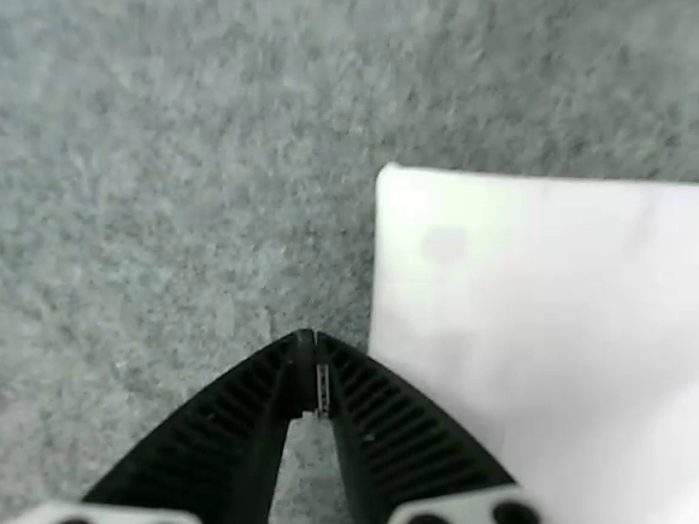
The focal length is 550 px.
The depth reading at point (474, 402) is fourteen centimetres.
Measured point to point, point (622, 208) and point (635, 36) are four centimetres apart.
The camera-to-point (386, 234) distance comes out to thirteen centimetres.
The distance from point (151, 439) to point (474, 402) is eight centimetres.
